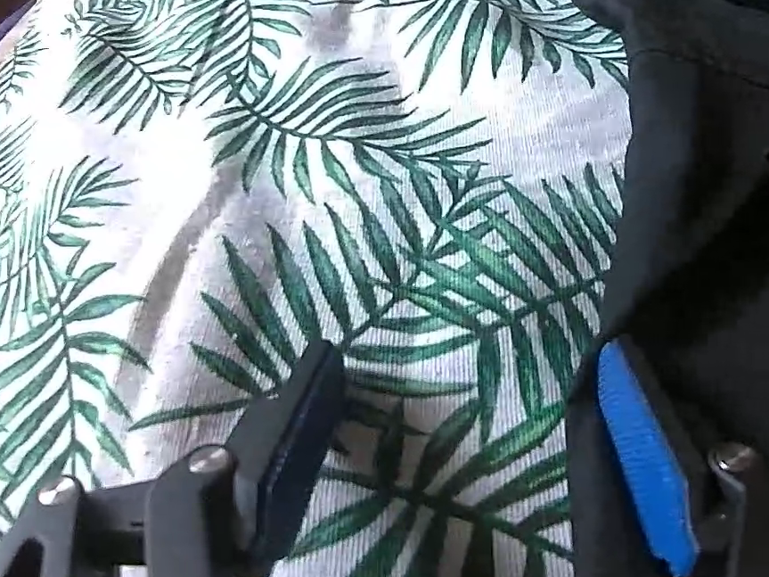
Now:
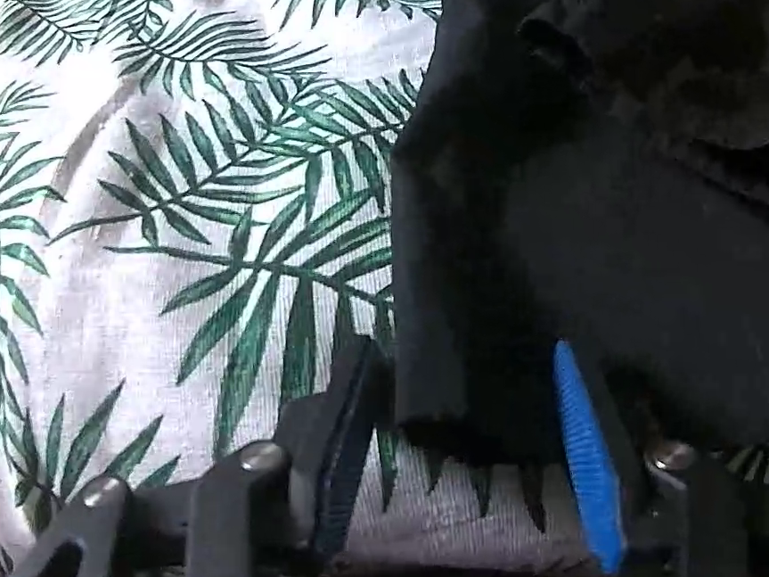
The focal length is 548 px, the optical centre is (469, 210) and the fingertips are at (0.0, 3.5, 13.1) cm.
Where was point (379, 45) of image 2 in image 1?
[555, 126]
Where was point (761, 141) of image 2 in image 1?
out of view
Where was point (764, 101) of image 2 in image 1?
out of view
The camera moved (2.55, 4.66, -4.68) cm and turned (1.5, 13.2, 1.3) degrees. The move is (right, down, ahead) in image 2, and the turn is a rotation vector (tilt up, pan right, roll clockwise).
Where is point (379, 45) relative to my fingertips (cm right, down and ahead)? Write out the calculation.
Match in image 1: (555, 126)
Lens distortion: small
Without the rotation = (555, 126) rotated by (-1.5, -13.2, -1.3) degrees = (426, 141)
Parallax in y = 141 - 45 = 96 px
Pixels from centre = 141 - 210 = -69 px
Depth = (focal length × move down - pixels from centre × move ahead) / parallax = (548 × 4.66 - (-69) × (-4.68)) / 96 = (2553.68 - 322.92) / 96 = 2230.76 / 96 = 23.2 cm
Right of the camera ≈ -4.0 cm
Down from the camera ≈ -7.2 cm
Offset = (right, down, depth) - fingertips = (-4.0, -7.2, 23.2) - (0.0, 3.5, 13.1) = (-4.0, -10.7, 10.1) cm
Would closing now pinch that exact spot? no
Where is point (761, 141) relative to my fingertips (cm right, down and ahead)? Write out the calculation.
Match in image 1: out of view, so can't triangulate
Depth by eye ≈ 14.6 cm
Right of the camera ≈ 8.7 cm
Down from the camera ≈ -2.1 cm
Offset = (right, down, depth) - fingertips = (8.7, -2.1, 14.6) - (0.0, 3.5, 13.1) = (8.7, -5.6, 1.5) cm
Would closing now pinch that exact spot? no
